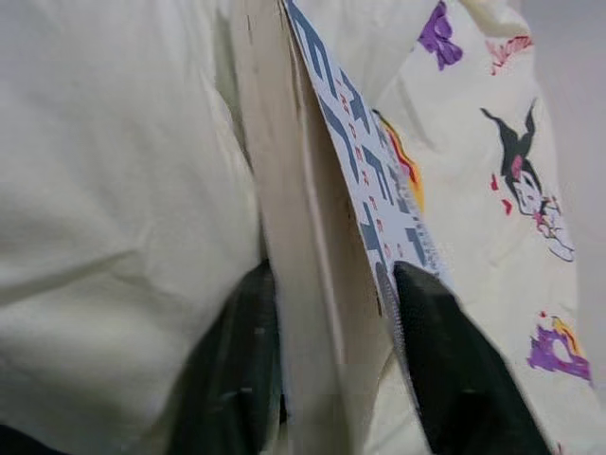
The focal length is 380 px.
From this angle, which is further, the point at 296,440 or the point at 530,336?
the point at 530,336

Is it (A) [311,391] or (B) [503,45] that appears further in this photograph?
(B) [503,45]

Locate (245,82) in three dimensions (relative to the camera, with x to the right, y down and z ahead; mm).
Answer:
(-18, -42, 117)

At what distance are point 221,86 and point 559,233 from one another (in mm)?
515

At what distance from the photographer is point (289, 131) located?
0.108 m

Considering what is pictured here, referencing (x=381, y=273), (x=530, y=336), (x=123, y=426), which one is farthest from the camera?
(x=530, y=336)

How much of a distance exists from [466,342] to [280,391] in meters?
0.042

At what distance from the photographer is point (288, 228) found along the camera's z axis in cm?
10.4

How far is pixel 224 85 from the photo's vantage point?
0.110 m

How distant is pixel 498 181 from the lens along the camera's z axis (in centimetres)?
37.4

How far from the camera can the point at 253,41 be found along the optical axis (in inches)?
4.68

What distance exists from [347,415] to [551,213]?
1.631 feet

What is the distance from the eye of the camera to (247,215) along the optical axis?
0.326 feet

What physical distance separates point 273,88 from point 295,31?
0.068ft

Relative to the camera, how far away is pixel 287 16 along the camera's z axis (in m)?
0.119

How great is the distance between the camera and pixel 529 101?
0.517 m

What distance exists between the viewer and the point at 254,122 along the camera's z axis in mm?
114

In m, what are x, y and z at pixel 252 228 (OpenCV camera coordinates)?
(-0.015, 0.002, 0.111)

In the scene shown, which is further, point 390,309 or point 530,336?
point 530,336

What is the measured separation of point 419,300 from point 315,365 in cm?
3.0

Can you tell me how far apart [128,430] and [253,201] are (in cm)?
6.2

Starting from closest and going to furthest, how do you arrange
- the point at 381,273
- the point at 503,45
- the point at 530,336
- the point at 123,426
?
the point at 123,426 < the point at 381,273 < the point at 530,336 < the point at 503,45

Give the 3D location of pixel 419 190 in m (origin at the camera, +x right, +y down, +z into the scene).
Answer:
(0.083, -0.024, 0.279)
